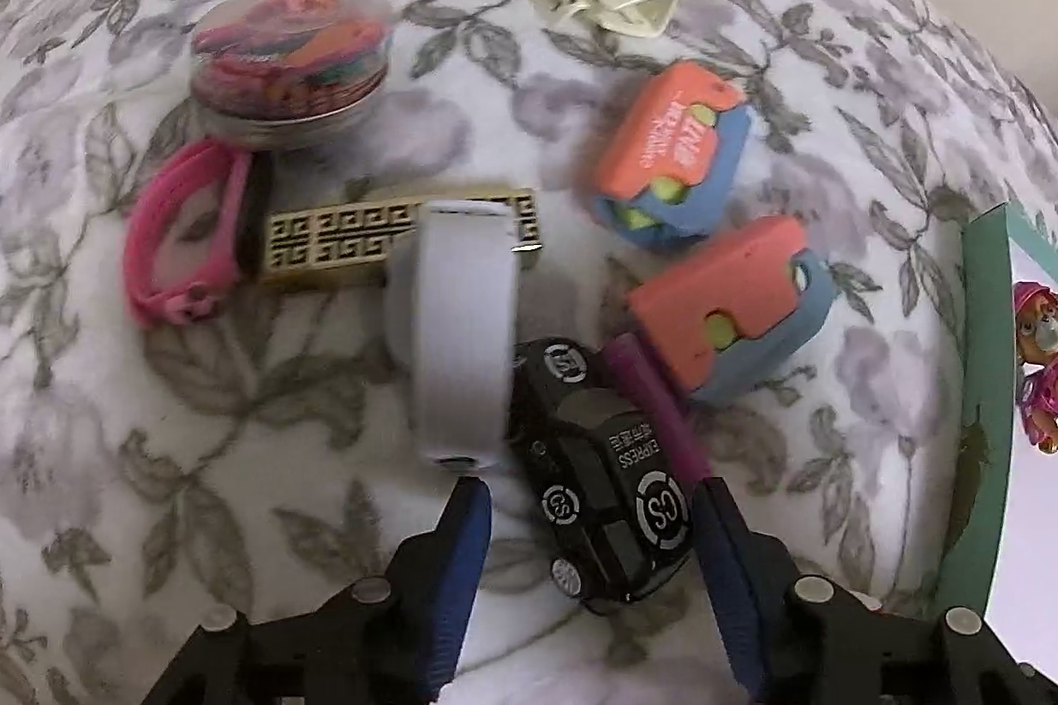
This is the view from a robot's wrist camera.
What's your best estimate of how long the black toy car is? 6.8 cm
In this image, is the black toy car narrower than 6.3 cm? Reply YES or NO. YES
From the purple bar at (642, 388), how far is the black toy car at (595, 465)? 2.9 cm
